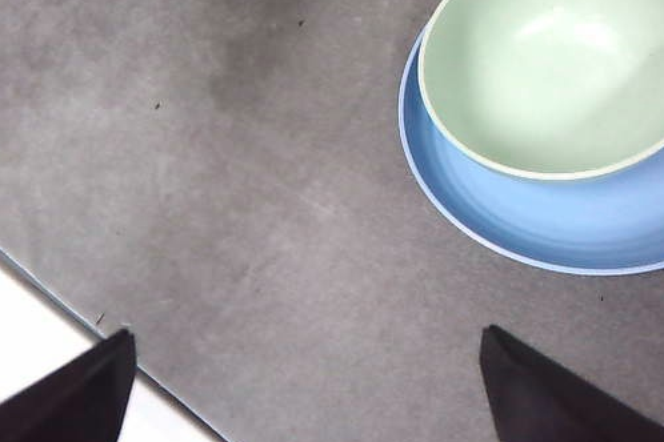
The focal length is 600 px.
For the TCP to reach the green bowl located at x=571, y=52, what translation is needed in the TCP frame? Give it in metres.

Move 0.156 meters right, 0.026 meters up and 0.262 meters forward.

Which way must you shift to be aligned with the blue plate located at x=648, y=217: left or right?

right

Suppose you drive the end effector forward by 0.3 meters. Would you still come up short of the blue plate located at x=648, y=217?

no

